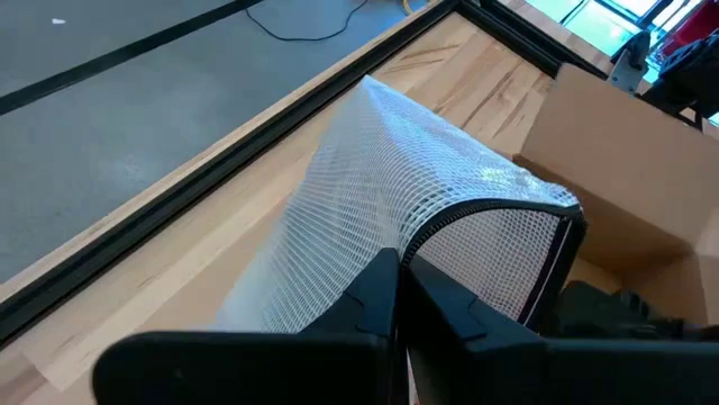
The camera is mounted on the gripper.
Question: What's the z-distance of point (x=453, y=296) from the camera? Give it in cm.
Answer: 7.4 centimeters

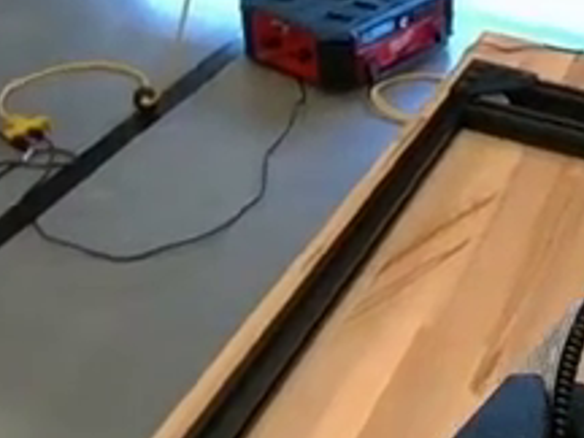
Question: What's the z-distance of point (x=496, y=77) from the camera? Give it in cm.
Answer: 72.8 centimeters

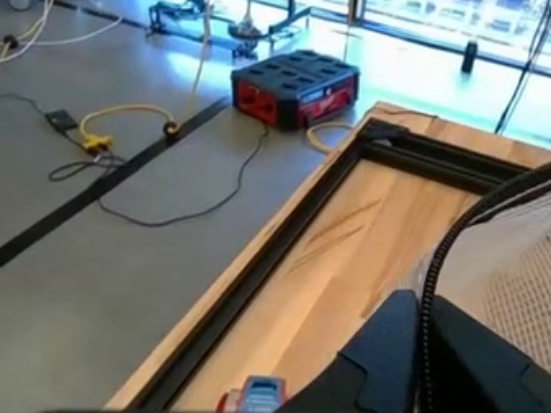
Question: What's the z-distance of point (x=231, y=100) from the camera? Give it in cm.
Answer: 246.4 centimeters

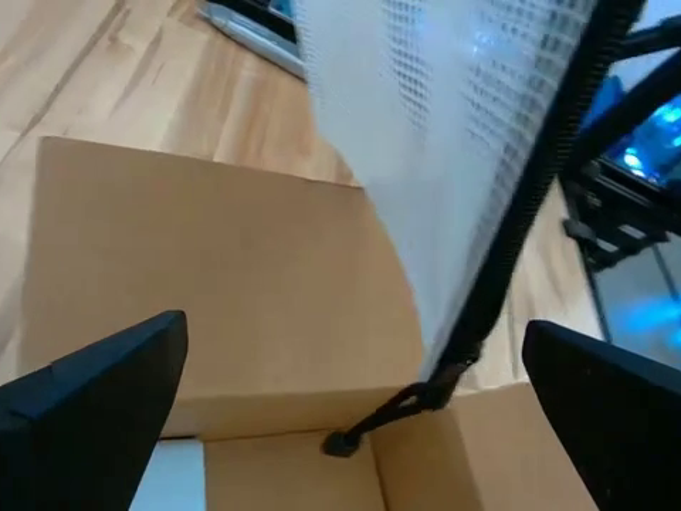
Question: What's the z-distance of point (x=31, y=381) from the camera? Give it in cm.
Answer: 6.7 centimeters

